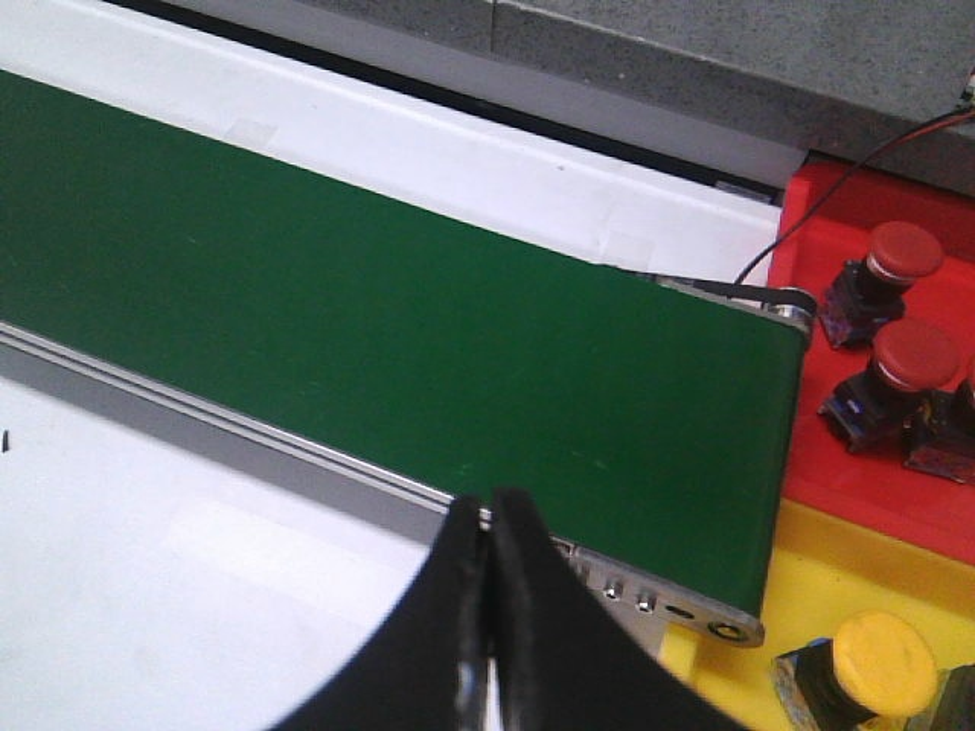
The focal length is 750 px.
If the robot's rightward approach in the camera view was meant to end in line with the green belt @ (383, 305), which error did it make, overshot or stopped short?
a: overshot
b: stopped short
a
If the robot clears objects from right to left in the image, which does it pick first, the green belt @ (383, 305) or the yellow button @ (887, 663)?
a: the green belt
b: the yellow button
b
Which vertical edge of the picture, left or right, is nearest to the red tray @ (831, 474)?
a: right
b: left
a
